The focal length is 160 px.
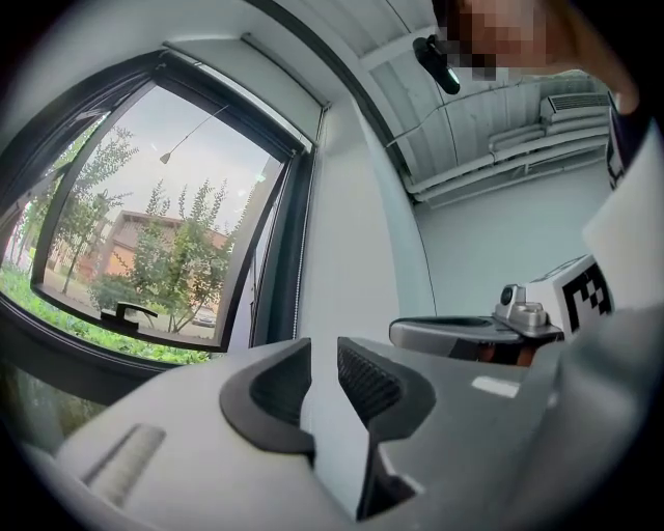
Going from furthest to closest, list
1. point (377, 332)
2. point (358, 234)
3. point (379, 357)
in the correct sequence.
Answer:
1. point (358, 234)
2. point (377, 332)
3. point (379, 357)

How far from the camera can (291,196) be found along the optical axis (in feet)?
1.54

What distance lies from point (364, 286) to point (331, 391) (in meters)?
0.20

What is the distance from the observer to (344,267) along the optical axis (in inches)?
11.92

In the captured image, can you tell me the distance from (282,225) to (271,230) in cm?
3.6

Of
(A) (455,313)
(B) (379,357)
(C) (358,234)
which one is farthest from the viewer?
(A) (455,313)

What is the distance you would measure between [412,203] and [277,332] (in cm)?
207.3

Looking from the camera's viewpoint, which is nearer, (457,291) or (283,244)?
(283,244)

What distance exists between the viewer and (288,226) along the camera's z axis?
43.2cm

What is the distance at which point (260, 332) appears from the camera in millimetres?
304

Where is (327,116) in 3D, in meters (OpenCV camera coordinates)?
(0.001, -0.858, 0.720)

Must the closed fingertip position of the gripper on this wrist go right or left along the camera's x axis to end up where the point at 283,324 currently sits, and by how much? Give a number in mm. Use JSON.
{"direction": "left", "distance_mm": 103}

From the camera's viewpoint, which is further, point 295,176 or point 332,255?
point 295,176

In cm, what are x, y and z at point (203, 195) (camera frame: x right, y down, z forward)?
(-38.1, -20.9, 39.0)

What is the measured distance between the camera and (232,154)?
0.45m

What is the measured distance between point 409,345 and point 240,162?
0.69m

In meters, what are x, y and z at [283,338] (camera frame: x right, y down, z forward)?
(-0.093, 0.163, 0.311)

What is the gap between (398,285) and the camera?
0.23 m

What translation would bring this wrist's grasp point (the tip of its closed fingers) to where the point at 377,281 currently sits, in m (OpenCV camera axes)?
(0.073, -0.023, 0.135)

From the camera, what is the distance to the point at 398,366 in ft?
0.20

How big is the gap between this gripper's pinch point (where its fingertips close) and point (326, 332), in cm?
19.1

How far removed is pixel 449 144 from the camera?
117.0 centimetres

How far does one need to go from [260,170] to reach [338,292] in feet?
1.83

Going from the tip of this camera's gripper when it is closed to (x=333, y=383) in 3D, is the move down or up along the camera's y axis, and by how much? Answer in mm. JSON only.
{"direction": "down", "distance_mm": 159}

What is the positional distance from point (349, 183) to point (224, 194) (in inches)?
15.65

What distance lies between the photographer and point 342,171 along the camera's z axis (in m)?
0.41

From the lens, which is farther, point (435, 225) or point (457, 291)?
point (435, 225)
